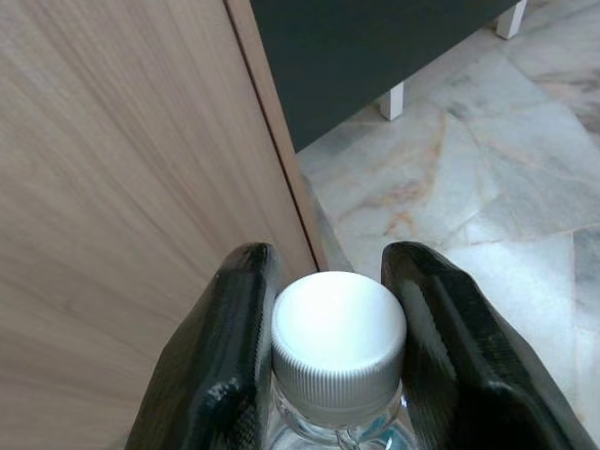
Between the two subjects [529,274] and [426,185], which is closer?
[529,274]

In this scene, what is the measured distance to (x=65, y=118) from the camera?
0.254 meters

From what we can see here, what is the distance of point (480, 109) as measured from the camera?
96.2 centimetres

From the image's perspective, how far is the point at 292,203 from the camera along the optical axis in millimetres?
480

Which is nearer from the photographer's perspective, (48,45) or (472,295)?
(472,295)

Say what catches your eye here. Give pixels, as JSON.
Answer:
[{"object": "clear plastic bottle", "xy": [339, 392]}]

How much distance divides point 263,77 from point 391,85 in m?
0.474

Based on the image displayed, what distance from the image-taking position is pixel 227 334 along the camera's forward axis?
2.50 inches

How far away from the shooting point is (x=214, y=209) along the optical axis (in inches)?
15.76

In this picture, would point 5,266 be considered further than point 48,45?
Yes

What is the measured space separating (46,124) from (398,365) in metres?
0.258

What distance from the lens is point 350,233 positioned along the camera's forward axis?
861mm

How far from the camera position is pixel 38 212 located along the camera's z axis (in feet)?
0.937

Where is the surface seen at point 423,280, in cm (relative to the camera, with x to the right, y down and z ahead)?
(2.2, 1.0, 7.4)

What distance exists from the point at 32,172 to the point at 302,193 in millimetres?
282

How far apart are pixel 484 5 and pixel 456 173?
0.322 m

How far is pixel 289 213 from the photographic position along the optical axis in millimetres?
492

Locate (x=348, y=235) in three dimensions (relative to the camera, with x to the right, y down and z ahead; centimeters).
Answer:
(10.1, 2.2, 86.0)
